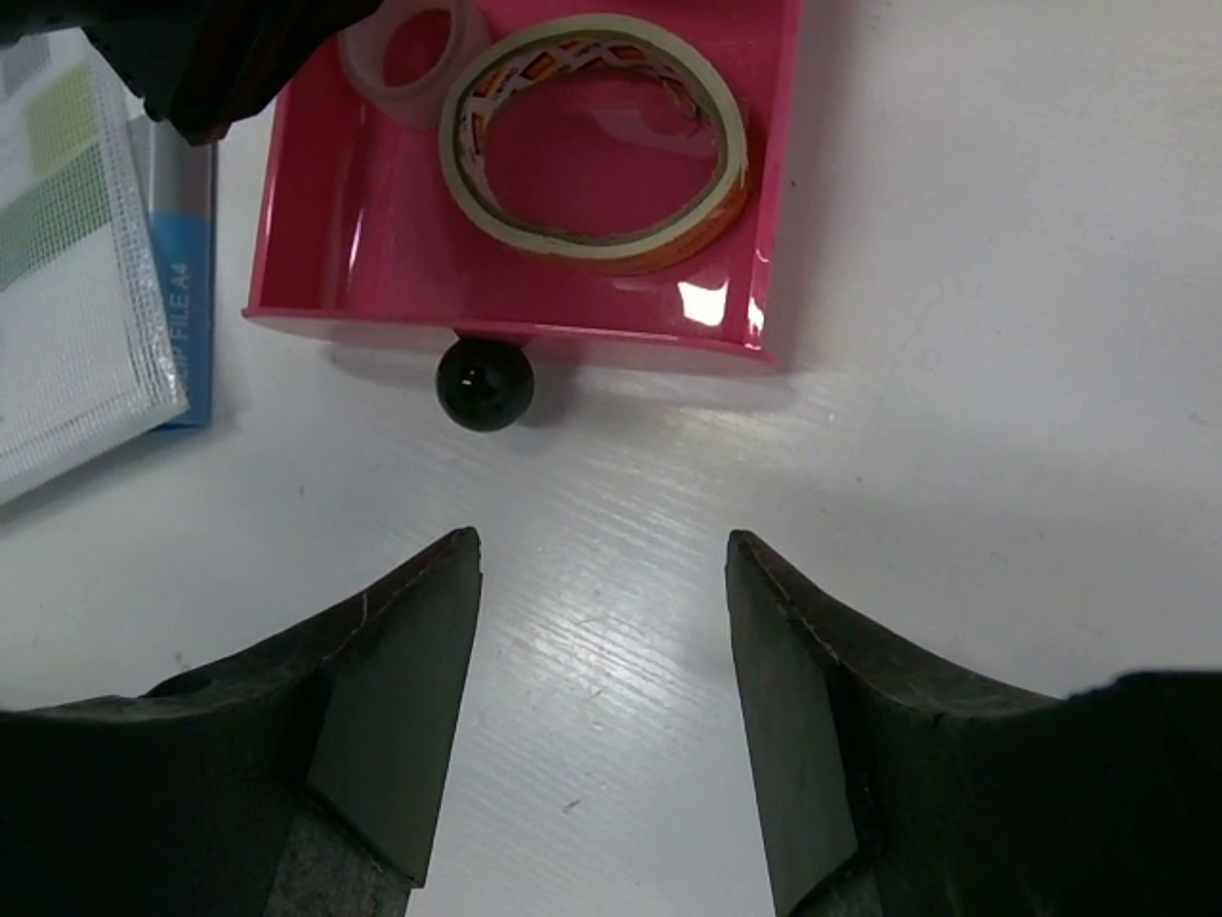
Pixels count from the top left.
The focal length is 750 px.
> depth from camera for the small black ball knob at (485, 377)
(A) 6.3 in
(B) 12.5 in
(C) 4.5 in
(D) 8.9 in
(D) 8.9 in
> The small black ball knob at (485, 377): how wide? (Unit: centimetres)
3.0 cm.
